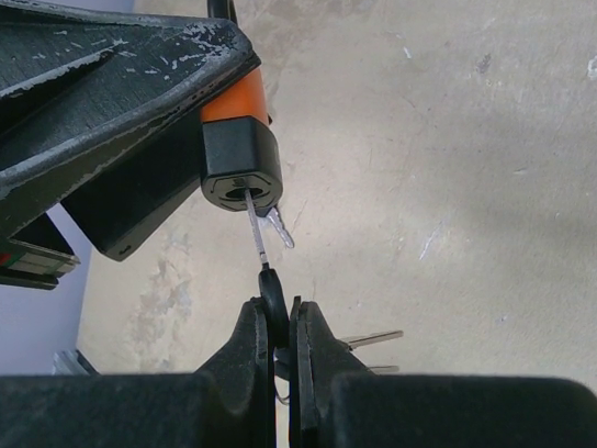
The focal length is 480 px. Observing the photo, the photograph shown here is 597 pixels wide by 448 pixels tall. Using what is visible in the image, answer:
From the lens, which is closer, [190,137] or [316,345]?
[316,345]

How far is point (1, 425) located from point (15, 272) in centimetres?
12.3

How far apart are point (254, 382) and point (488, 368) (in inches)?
8.14

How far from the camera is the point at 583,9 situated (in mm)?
228

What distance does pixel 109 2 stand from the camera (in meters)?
0.585

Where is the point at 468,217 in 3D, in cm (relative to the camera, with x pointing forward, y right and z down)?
(26.2, 9.3, -0.3)

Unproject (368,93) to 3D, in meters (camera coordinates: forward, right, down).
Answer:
(0.316, 0.046, -0.087)

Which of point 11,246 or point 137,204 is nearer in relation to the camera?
point 11,246

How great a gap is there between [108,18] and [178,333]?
14.77 inches

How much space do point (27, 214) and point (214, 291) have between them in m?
0.314

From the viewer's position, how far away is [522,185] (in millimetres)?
243

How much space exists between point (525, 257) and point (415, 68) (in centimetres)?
13.0

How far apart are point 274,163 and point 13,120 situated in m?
0.068

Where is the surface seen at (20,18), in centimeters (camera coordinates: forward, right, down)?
(12.3, -7.4, -5.5)

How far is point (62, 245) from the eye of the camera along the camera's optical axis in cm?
15.2

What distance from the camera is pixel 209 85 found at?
0.409 ft

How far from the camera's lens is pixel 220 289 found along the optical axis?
1.362 ft

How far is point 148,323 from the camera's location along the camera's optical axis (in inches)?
19.63

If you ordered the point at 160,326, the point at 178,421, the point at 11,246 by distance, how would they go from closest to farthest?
the point at 178,421
the point at 11,246
the point at 160,326

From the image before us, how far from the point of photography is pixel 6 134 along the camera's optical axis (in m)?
0.118

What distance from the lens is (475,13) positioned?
266 mm

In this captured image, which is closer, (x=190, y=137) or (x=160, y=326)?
(x=190, y=137)

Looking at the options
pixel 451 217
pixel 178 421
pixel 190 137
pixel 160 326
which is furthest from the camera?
pixel 160 326
